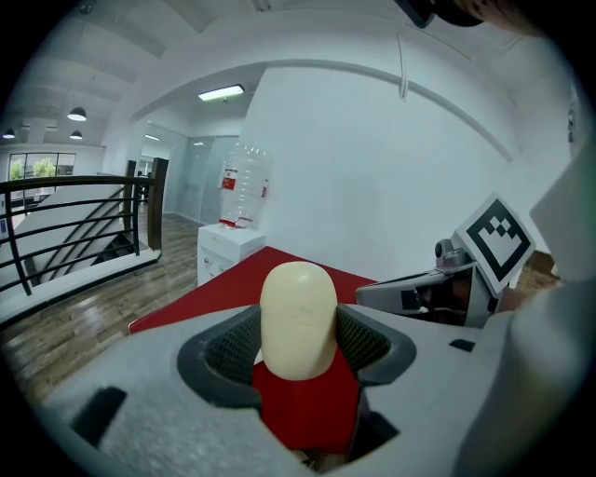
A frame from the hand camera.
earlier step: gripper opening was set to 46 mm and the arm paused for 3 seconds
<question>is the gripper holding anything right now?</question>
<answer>yes, it's got a smooth cream-coloured rounded object between its fingers.</answer>
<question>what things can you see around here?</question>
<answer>a cream rounded object, a big clear plastic bottle, a dark railing, ceiling lights, a black and white square marker</answer>
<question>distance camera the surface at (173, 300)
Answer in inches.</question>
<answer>Approximately 39.7 inches.</answer>
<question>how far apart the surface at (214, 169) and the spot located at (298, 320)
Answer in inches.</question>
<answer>approx 154.2 inches</answer>
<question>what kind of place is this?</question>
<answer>an indoor room with white walls and a wood-look floor</answer>
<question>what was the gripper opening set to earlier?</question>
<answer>it was set to 46 mm.</answer>
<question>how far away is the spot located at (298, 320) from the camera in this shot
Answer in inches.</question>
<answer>The spot located at (298, 320) sits about 3.3 inches away.</answer>
